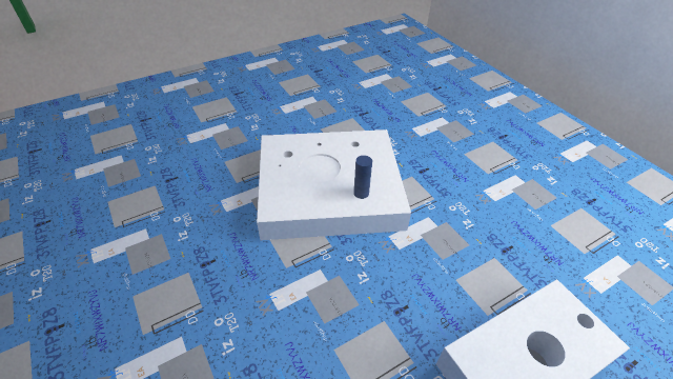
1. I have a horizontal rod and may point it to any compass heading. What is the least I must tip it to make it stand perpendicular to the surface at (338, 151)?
~90 degrees
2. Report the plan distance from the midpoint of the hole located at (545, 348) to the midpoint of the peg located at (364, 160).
~24.0 centimetres
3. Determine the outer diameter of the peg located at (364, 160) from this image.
~1.8 centimetres
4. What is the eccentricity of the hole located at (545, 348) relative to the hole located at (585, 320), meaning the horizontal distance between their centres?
~5.2 centimetres
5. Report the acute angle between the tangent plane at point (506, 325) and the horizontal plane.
~0 degrees
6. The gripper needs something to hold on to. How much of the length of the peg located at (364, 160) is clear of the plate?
~5.1 centimetres
